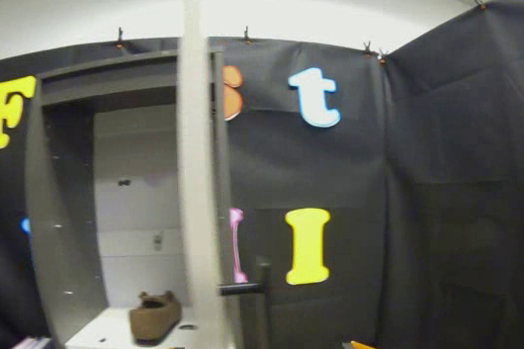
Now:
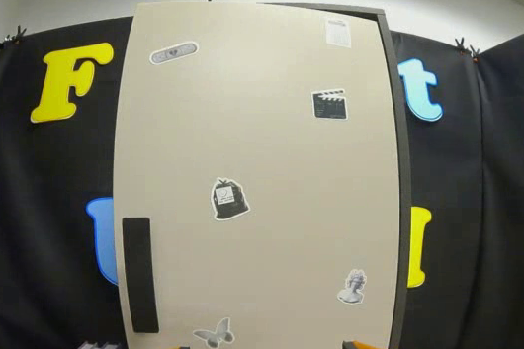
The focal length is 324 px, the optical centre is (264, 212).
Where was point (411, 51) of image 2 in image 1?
[313, 60]
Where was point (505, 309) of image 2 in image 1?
[415, 302]
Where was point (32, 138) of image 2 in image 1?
out of view
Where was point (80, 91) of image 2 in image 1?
[11, 123]
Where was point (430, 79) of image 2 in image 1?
[329, 86]
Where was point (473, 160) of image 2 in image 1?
[375, 161]
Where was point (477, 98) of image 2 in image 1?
[380, 100]
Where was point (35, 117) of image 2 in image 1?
out of view
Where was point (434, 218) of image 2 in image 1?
[333, 217]
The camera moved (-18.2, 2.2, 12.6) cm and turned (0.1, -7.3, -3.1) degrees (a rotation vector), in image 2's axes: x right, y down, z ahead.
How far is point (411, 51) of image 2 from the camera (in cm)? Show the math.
In image 1: (313, 60)
Lens distortion: too large to triangulate
Depth ≈ 100.0 cm
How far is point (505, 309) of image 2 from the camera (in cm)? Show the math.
In image 1: (415, 302)
Lens distortion: too large to triangulate
Depth ≈ 87.0 cm
